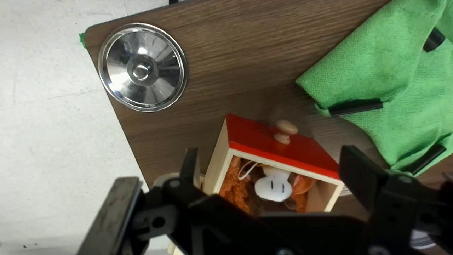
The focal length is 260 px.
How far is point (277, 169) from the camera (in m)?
0.24
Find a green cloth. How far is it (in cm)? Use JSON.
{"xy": [378, 66], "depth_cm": 26.0}
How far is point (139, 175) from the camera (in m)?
1.26
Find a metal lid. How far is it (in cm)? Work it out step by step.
Location: (142, 63)
Edges: (105, 39), (180, 95)
Size in pixels = √((180 − 105)² + (95 − 39)²) = 94 px
Physical size ≈ 10.0 cm
Distance = focal length × physical size / size in pixels = 260 × 10.0 / 94 = 27.7 cm
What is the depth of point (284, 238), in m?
0.07
